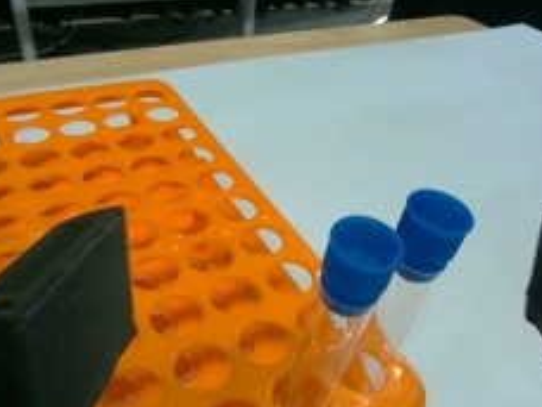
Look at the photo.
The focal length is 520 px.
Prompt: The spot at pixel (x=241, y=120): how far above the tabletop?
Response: approx. 0.0 cm

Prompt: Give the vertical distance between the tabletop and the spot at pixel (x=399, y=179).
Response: approx. 0.0 cm

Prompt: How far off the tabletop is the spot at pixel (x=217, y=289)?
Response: approx. 4.6 cm

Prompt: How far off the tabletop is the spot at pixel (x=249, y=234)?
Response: approx. 4.6 cm

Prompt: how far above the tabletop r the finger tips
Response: approx. 11.2 cm

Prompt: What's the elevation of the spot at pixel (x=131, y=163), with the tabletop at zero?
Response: approx. 4.8 cm

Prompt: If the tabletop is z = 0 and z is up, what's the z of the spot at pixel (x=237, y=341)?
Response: approx. 4.7 cm

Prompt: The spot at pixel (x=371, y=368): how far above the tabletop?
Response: approx. 5.5 cm

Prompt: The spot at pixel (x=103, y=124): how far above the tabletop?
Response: approx. 4.8 cm

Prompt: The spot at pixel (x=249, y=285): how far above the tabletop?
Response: approx. 4.7 cm

